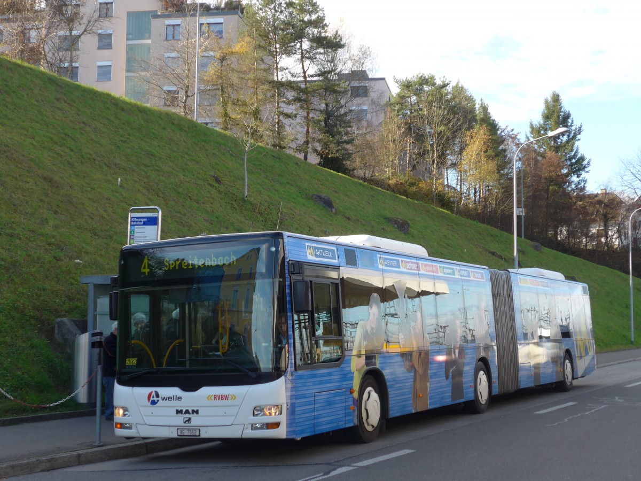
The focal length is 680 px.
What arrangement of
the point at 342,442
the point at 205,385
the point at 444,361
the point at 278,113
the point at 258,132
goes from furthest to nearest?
the point at 278,113
the point at 258,132
the point at 444,361
the point at 342,442
the point at 205,385

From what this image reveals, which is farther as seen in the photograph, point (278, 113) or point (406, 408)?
point (278, 113)

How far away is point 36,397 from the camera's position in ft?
38.9

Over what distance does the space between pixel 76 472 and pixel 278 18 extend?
134 feet

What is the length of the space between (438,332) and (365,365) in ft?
9.98

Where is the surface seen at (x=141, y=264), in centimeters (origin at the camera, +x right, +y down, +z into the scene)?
(-238, 32, 906)

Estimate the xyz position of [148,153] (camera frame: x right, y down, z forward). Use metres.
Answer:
(-6.71, -3.41, 26.53)

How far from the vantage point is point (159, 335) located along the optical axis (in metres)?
8.67

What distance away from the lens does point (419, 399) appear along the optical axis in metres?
11.5

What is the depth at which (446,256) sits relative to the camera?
128ft

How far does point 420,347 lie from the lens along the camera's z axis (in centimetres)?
1177

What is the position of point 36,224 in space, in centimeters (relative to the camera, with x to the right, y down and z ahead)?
(-696, -39, 1666)

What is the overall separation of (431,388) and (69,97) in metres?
20.0

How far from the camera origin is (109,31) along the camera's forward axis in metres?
59.4

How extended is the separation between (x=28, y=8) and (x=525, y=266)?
3587 cm

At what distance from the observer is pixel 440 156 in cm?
5938

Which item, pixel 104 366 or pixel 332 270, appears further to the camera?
pixel 104 366

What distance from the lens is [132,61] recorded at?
57.6m

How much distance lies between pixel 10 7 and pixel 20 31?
62.0 inches

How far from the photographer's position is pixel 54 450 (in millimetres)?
8836

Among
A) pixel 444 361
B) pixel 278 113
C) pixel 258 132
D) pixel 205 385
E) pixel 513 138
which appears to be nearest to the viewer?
pixel 205 385

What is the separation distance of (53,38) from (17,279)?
113 ft

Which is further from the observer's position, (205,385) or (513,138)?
(513,138)
